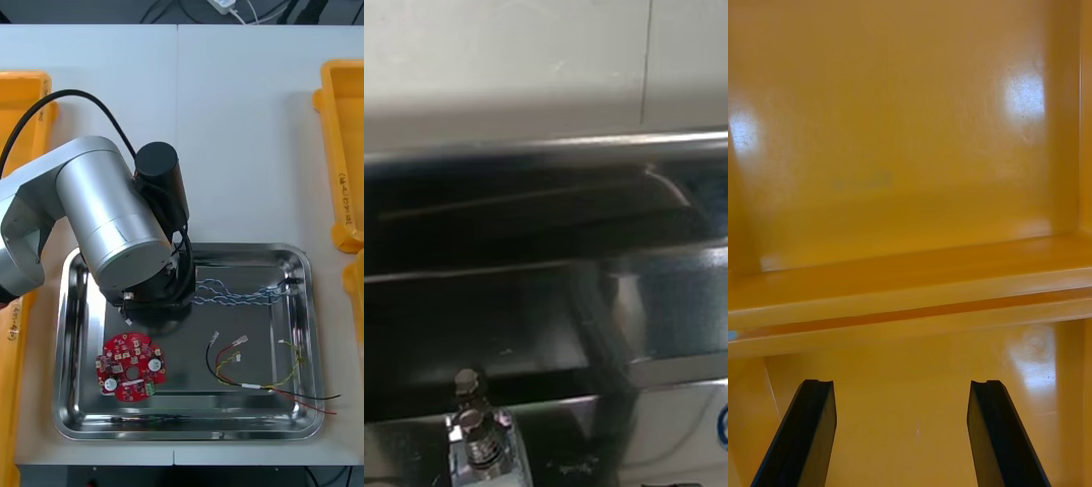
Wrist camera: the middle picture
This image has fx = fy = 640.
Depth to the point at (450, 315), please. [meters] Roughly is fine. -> 0.10 m or so.
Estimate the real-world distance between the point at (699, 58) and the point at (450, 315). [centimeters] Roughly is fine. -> Just about 5 cm.
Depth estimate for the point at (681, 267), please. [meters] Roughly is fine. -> Looks like 0.10 m.
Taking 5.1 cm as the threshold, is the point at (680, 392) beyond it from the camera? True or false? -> true
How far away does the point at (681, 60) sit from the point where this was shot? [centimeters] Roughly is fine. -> Estimated at 8 cm.
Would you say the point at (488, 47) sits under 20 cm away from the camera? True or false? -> true
